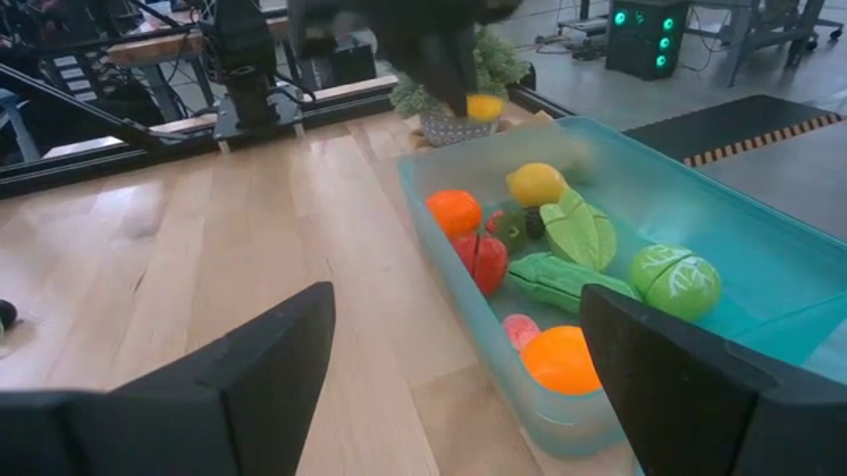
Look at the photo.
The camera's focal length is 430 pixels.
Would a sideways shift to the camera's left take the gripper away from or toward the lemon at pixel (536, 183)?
away from

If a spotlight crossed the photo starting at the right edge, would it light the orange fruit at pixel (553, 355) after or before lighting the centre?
before

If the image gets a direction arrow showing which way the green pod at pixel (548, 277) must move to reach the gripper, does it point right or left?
left

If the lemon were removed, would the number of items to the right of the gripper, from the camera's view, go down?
yes

